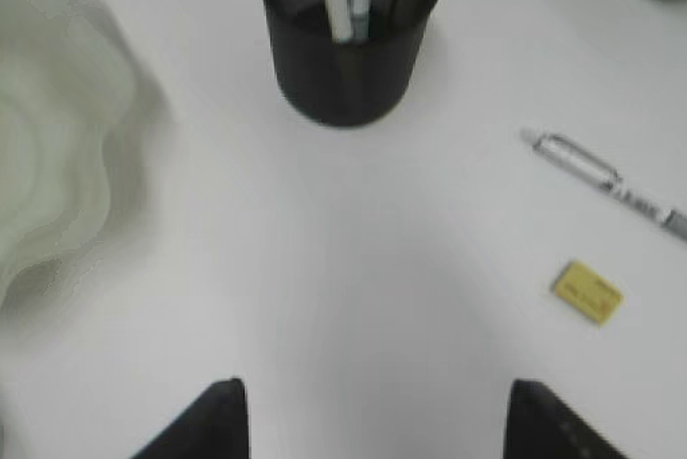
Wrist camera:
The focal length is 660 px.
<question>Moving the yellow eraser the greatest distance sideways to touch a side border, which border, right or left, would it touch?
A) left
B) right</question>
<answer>A</answer>
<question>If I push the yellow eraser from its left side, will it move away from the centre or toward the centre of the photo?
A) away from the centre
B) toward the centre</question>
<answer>A</answer>
